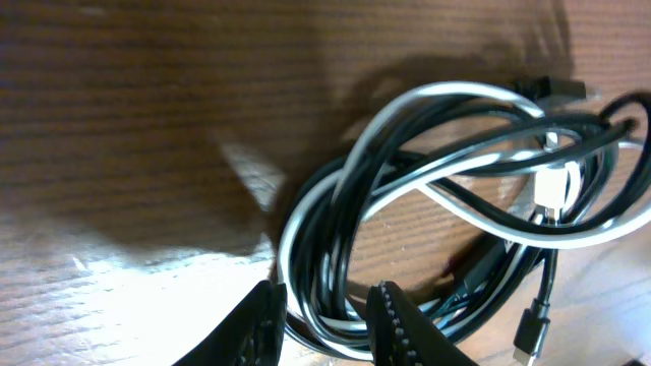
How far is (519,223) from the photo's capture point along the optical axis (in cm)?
11.7

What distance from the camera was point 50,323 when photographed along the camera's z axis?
0.289ft

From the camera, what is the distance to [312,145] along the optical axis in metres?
0.098

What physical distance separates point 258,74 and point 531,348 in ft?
0.567

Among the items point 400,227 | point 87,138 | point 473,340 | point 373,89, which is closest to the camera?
point 87,138

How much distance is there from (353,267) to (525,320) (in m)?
0.099

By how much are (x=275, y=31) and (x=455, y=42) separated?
0.058 m

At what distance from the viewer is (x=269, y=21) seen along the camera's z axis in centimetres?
8.0

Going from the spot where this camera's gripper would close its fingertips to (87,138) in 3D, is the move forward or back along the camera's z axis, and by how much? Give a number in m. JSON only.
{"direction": "back", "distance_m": 0.021}

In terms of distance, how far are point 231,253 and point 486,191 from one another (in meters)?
0.108

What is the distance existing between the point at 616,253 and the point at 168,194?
11.27 inches

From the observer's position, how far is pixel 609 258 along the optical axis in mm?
227

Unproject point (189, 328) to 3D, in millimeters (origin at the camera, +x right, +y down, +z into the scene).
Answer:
(-45, 48, 107)

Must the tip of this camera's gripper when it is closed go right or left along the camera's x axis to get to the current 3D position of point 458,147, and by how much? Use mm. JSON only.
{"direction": "right", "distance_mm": 41}

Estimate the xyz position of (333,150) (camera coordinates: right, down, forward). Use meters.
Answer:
(0.002, -0.010, 0.102)

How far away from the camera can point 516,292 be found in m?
0.189

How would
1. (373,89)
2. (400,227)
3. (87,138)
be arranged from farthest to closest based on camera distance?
1. (400,227)
2. (373,89)
3. (87,138)

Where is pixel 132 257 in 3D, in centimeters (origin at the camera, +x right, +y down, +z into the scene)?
(-5.3, 2.0, 9.0)

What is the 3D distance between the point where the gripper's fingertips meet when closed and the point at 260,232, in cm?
2.8

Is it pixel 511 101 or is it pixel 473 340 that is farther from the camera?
pixel 473 340

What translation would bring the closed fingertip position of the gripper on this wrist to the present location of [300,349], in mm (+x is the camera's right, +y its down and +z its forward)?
(-10, 33, 38)

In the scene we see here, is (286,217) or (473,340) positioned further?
(473,340)

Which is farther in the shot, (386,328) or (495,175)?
(495,175)

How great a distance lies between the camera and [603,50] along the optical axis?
135 mm

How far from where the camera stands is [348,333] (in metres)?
0.125

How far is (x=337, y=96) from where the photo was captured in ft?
0.312

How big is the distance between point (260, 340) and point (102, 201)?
0.052 metres
